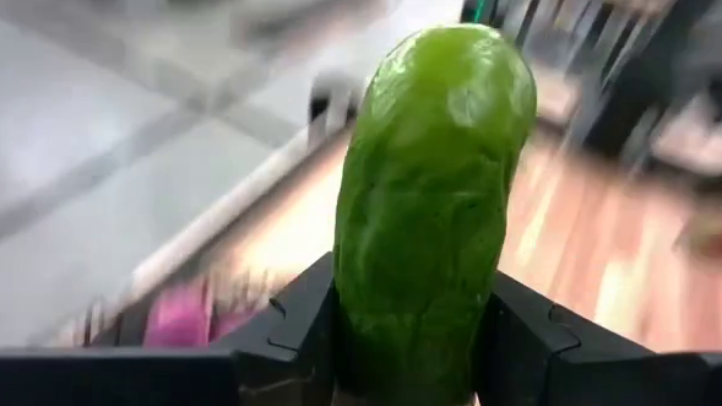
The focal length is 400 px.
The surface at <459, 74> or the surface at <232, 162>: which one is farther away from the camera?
The surface at <232, 162>
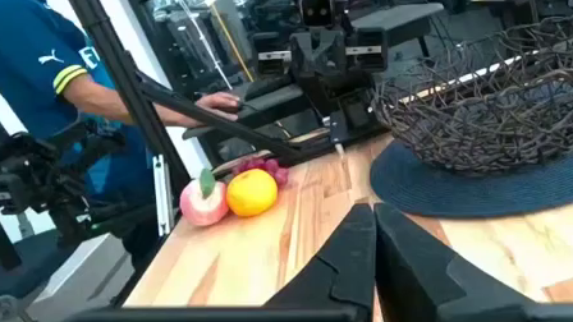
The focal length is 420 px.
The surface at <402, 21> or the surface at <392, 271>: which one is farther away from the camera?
The surface at <402, 21>
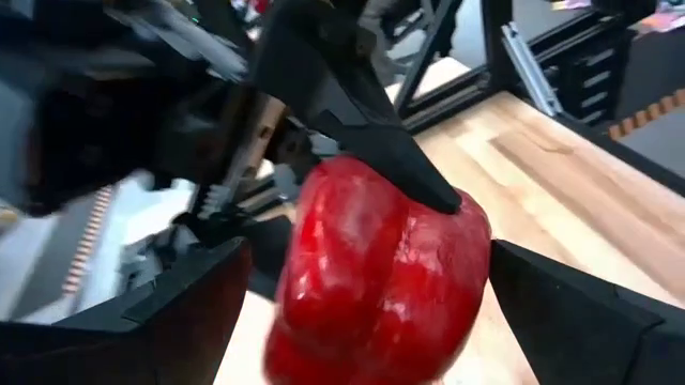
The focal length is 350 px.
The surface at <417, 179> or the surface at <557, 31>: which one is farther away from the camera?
The surface at <557, 31>
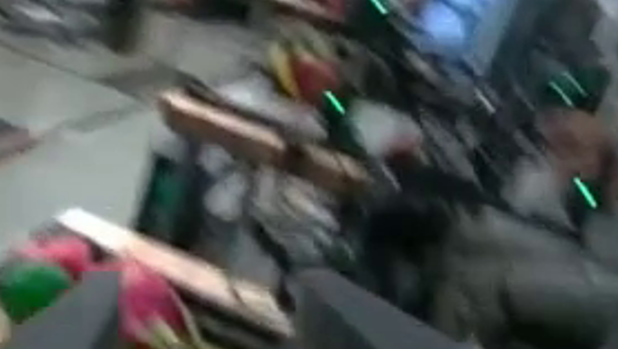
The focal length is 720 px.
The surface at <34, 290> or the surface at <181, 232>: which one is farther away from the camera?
The surface at <181, 232>
